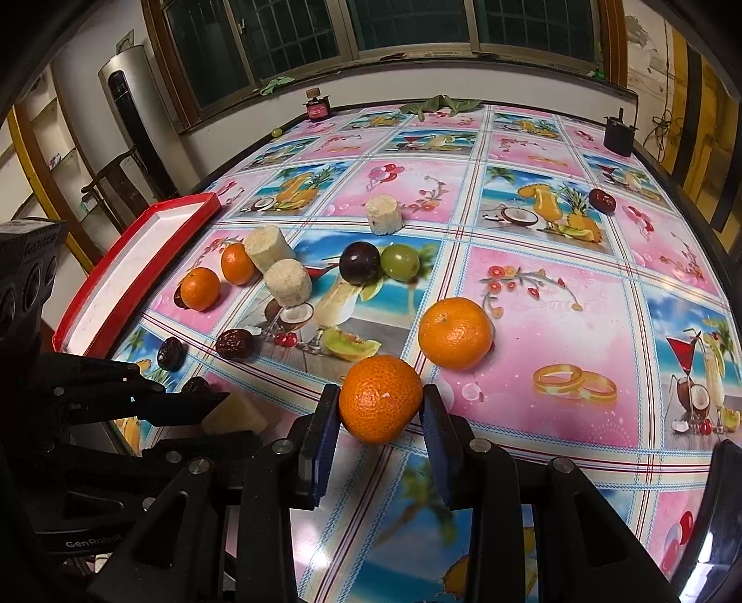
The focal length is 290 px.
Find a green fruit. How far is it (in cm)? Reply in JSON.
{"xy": [400, 260], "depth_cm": 17.9}
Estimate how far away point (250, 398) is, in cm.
15.5
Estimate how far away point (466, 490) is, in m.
0.07
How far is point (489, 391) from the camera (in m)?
0.14
